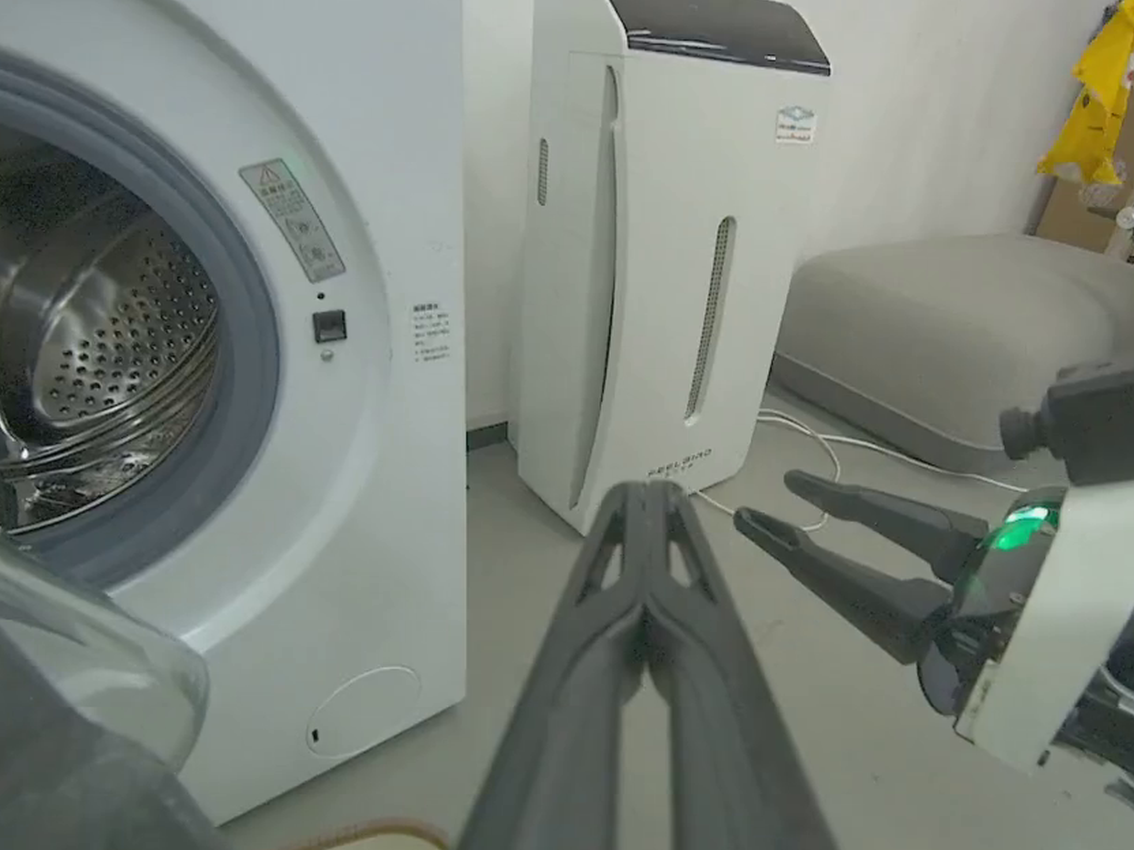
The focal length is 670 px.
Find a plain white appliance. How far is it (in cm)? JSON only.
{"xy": [682, 74], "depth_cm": 70.5}
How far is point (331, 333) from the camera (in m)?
0.47
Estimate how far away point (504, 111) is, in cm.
95.6
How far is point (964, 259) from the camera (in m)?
1.66
